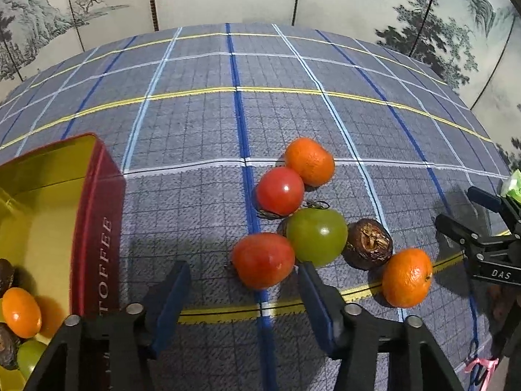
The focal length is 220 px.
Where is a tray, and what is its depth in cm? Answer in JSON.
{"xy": [52, 205], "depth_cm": 14.8}
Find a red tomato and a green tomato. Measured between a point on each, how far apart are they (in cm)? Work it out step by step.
Red tomato: at (281, 187), depth ≈ 13.4 cm
Green tomato: at (315, 233), depth ≈ 11.6 cm
Offset in the image plane ≈ 3.1 cm
Depth offset = 13.4 - 11.6 = 1.8 cm
Total distance = sqrt(offset in the image plane^2 + depth offset^2) = sqrt(3.1^2 + 1.8^2) = 3.6 cm
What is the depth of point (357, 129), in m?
0.205
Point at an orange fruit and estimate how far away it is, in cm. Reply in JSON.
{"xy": [407, 278], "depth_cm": 10.2}
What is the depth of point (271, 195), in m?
0.135
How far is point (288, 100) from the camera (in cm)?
22.0
